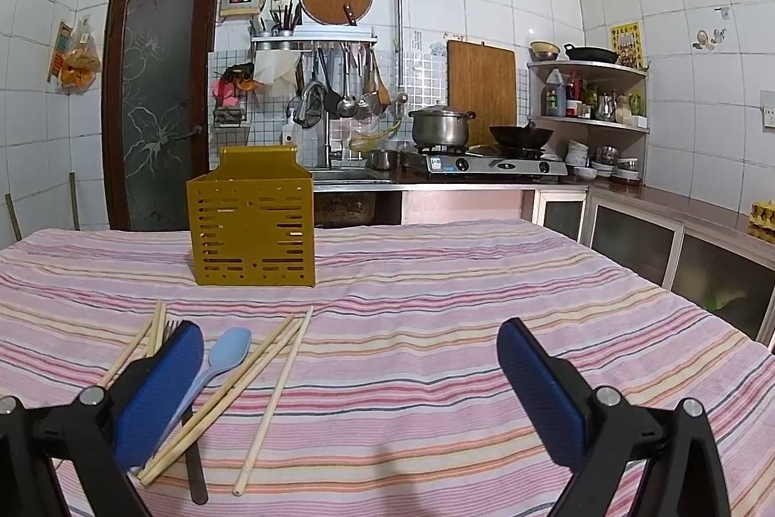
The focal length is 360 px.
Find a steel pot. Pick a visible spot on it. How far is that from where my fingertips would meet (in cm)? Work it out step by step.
Where the fingertips would meet: at (351, 315), depth: about 12.9 cm
Steel pot: at (438, 125), depth: about 137.6 cm
Forward = object depth - fingertip depth = 137.6 - 12.9 = 124.7 cm
Right of the fingertips: about 36.2 cm
Down from the fingertips: about -40.5 cm
Straight-line distance = sqrt(forward^2 + right^2 + down^2) = sqrt(124.7^2 + 36.2^2 + (-40.5)^2) = 136.0 cm
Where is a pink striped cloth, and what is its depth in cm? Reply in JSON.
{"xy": [403, 467], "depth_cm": 16.6}
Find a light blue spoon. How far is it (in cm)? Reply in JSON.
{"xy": [232, 344], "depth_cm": 28.1}
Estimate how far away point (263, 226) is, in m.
0.407
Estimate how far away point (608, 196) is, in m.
1.228
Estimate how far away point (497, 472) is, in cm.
15.2
